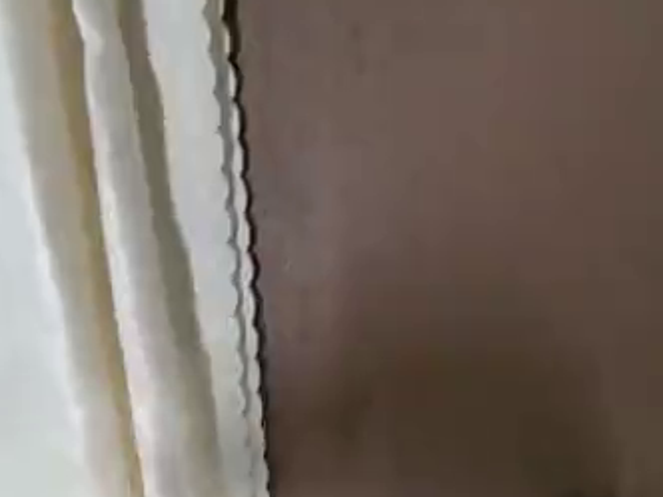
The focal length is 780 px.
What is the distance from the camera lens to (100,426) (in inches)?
6.84

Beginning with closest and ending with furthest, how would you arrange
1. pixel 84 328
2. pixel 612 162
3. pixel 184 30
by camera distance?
pixel 612 162, pixel 184 30, pixel 84 328

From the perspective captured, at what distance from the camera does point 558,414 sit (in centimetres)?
13.2

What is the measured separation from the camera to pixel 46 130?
0.160 m

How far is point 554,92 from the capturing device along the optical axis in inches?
4.78

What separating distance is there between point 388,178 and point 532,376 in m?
0.041

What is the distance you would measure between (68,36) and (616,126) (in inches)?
4.04

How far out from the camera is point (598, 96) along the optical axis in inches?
4.69

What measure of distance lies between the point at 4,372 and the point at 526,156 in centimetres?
13.4

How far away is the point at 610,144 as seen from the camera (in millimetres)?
120

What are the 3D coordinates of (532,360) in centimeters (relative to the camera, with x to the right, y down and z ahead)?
(3.3, 1.9, 13.2)

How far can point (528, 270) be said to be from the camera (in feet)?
0.423

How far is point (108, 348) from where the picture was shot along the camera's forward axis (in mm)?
167

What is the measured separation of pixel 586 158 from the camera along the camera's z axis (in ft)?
0.399

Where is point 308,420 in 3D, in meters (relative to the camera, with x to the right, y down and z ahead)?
(-0.005, 0.034, 0.153)

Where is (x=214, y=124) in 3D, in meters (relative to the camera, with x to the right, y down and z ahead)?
(-0.022, -0.023, 0.144)

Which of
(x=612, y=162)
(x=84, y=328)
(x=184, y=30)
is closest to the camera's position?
(x=612, y=162)

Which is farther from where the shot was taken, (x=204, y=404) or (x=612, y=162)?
(x=204, y=404)

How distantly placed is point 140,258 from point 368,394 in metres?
0.054

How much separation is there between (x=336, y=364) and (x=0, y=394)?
0.094 metres

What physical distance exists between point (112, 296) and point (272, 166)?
48 millimetres

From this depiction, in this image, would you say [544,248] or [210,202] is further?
[210,202]

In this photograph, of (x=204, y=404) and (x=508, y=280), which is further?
(x=204, y=404)
